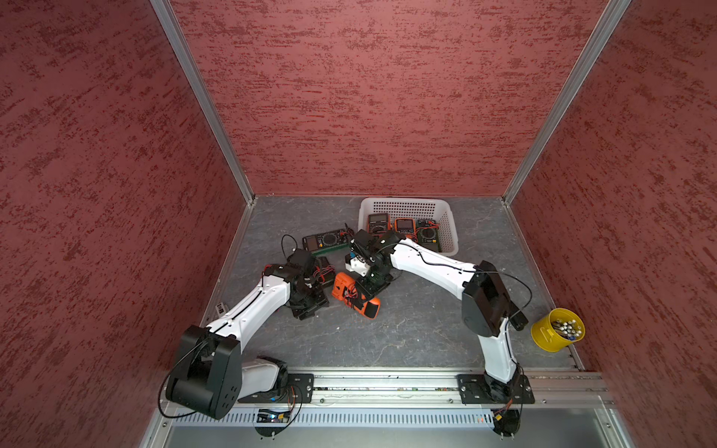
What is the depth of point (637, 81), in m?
0.678
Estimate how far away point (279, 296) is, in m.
0.574
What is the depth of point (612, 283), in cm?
73.9
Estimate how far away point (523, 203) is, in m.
1.165
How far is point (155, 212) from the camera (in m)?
0.720
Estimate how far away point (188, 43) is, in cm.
79.1
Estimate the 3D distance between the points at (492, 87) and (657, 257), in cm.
64.0
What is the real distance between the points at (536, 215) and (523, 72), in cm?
52.9
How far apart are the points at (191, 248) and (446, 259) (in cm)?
78.0
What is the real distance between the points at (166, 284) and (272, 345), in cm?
34.7
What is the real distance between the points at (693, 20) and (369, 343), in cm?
107.6
